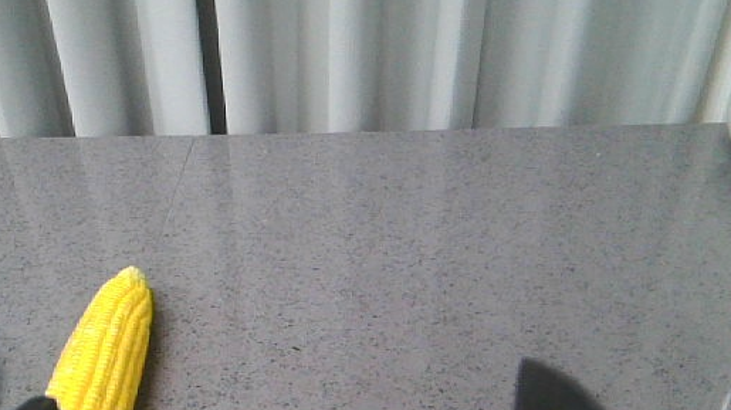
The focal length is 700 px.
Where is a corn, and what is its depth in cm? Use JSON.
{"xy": [94, 383], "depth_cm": 39.2}
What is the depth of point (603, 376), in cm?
44.8
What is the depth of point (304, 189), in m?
0.674
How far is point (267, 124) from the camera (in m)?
0.806
